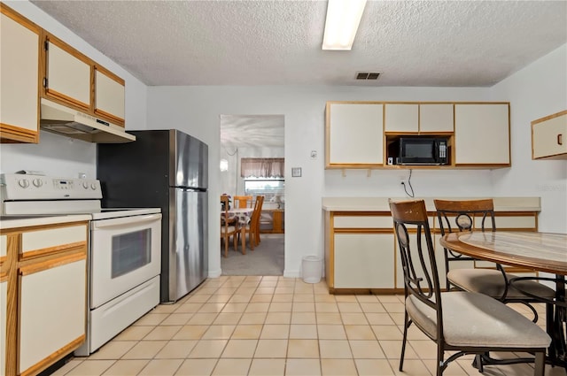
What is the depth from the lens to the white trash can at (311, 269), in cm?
314.6
